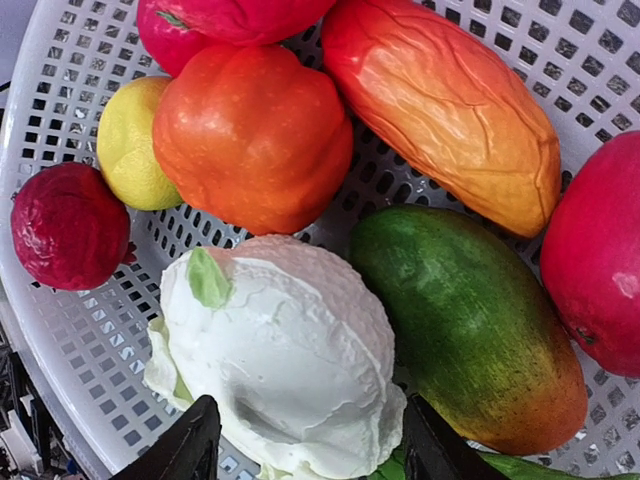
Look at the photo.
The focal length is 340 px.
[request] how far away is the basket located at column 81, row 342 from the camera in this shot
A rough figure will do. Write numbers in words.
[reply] Sixteen centimetres.
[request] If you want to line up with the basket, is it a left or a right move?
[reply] Left.
